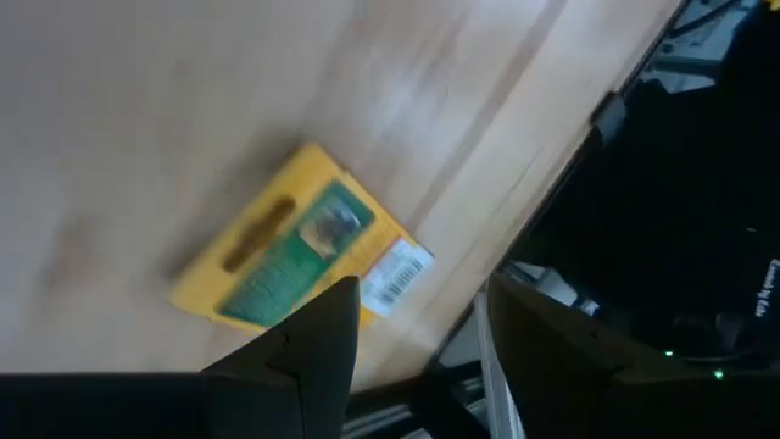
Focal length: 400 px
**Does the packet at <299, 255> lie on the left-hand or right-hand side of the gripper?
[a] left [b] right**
a

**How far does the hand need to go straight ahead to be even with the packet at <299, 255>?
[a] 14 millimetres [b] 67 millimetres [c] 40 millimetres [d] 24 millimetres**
c

